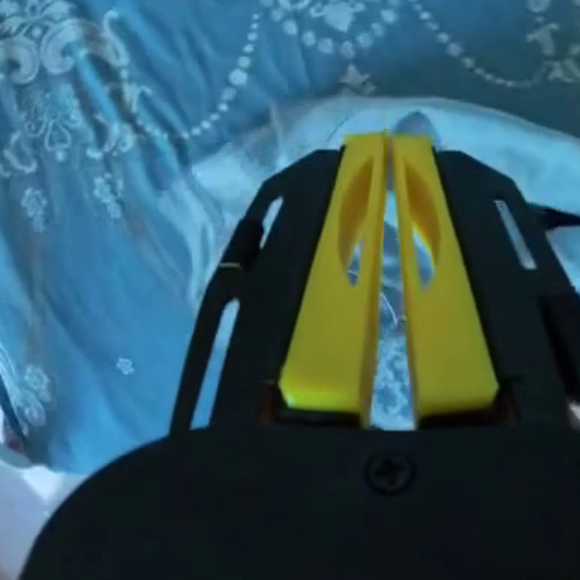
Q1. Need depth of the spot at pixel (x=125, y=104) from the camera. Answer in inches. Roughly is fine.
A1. 20 inches

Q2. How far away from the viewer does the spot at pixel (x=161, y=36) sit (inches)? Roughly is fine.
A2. 19 inches

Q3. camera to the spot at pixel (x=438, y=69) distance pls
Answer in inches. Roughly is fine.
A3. 18 inches

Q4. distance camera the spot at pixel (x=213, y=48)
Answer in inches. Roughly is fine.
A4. 19 inches

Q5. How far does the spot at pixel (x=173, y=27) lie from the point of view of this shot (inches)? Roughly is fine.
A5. 18 inches

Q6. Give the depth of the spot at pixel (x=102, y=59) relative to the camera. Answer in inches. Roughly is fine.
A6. 19 inches

